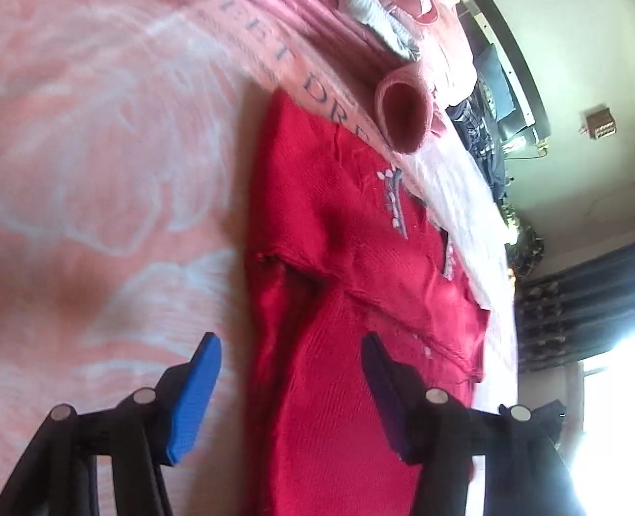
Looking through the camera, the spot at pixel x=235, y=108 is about 19.4cm away.
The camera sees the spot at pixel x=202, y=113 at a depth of 17.1cm.
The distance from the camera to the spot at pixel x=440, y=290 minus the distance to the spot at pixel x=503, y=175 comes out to -105.0cm.
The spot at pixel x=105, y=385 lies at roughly 9.4cm from the camera.
